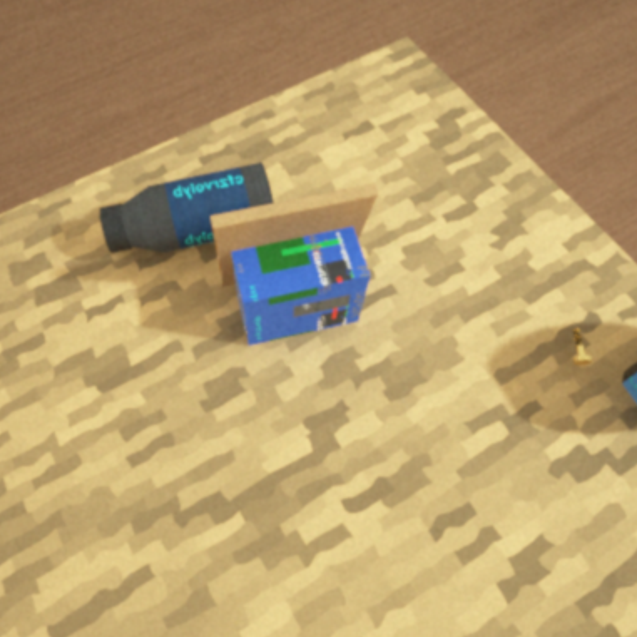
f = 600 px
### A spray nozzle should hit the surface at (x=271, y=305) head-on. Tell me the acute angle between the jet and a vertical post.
89°

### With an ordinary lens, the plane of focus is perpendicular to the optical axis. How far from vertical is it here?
65°

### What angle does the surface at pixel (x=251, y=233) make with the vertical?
10°

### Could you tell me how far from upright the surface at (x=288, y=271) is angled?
90°

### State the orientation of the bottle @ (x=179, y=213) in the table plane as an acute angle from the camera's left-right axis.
16°

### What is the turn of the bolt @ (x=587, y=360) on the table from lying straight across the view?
90°

